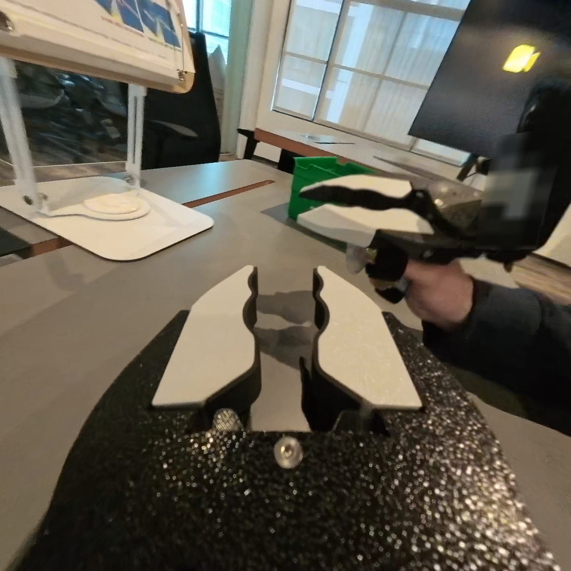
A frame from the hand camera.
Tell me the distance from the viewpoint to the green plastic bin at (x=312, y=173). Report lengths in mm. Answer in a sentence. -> The green plastic bin at (x=312, y=173) lies at roughly 402 mm from the camera.
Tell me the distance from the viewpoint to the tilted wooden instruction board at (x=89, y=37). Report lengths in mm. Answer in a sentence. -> The estimated depth of the tilted wooden instruction board at (x=89, y=37) from the camera is 217 mm.
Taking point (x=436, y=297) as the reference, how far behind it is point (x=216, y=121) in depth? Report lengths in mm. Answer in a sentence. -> The depth gap between point (x=436, y=297) and the farther point (x=216, y=121) is 1004 mm.
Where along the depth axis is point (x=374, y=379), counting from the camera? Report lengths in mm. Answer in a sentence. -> The estimated depth of point (x=374, y=379) from the camera is 69 mm.
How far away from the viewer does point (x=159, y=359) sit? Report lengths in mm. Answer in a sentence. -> Along the camera's viewing axis, point (x=159, y=359) is 74 mm out.
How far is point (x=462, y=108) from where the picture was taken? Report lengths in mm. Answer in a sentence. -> The depth at point (x=462, y=108) is 2081 mm.
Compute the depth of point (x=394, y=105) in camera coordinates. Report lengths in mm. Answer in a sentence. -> Point (x=394, y=105) sits 3307 mm from the camera.
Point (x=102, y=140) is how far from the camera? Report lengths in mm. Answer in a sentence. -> The image puts point (x=102, y=140) at a depth of 2717 mm.
